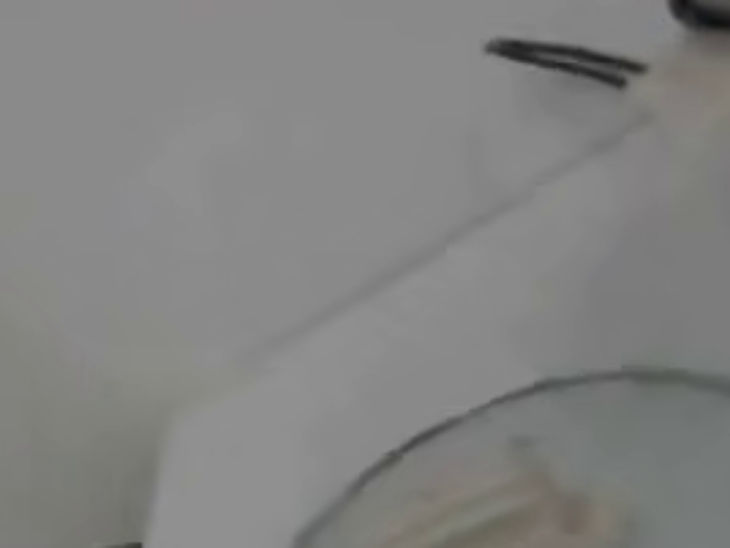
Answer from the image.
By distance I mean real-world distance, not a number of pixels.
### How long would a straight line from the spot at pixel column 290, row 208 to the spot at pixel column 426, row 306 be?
12.8 cm

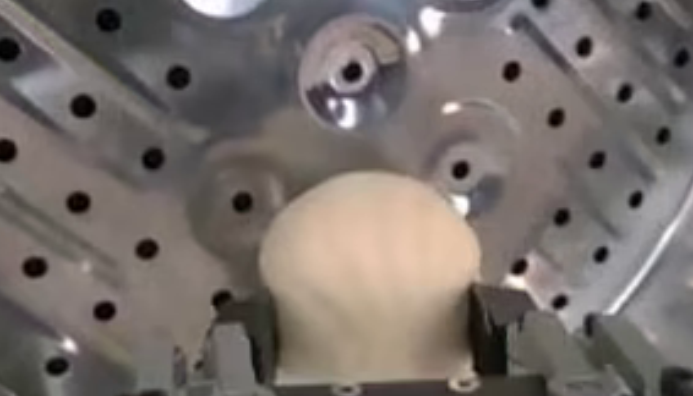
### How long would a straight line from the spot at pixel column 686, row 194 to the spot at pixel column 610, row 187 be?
3.1 cm

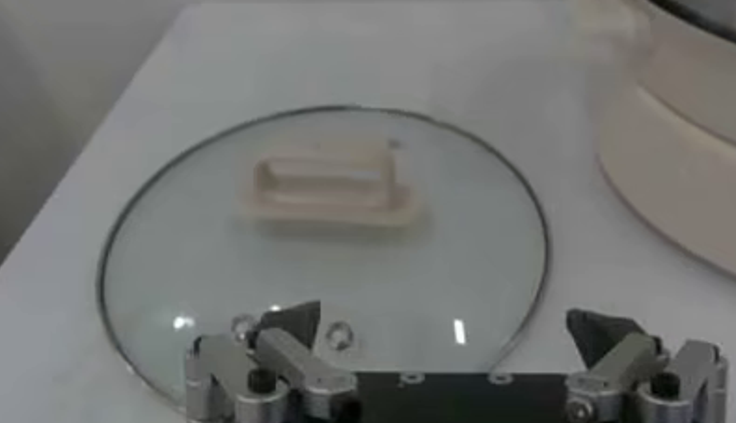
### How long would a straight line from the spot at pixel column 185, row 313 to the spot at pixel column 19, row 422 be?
9.3 cm

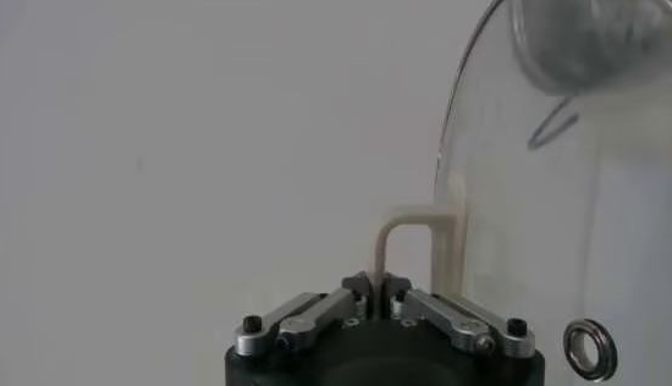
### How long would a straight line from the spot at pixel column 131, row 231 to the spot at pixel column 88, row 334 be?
16.6 cm

